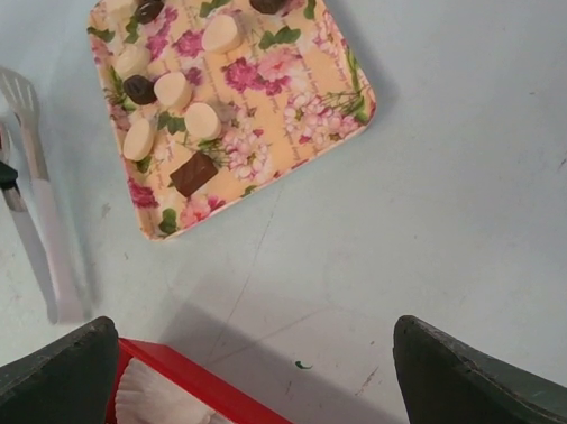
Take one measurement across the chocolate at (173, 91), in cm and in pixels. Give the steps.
Physical size ≈ 3.5 cm
Edge pixels: (162, 76), (185, 106)
Apparent size = √((185 − 162)² + (106 − 76)²) = 38 px
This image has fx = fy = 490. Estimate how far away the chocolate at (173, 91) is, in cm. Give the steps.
Distance = focal length × physical size ÷ apparent size = 490 × 3.5 ÷ 38 = 45.1 cm
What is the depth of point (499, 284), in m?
0.298
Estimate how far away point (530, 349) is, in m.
0.282
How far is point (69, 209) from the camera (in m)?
0.471
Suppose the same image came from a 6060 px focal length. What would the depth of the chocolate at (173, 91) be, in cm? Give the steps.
Distance = focal length × physical size ÷ apparent size = 6060 × 3.5 ÷ 38 = 558.2 cm
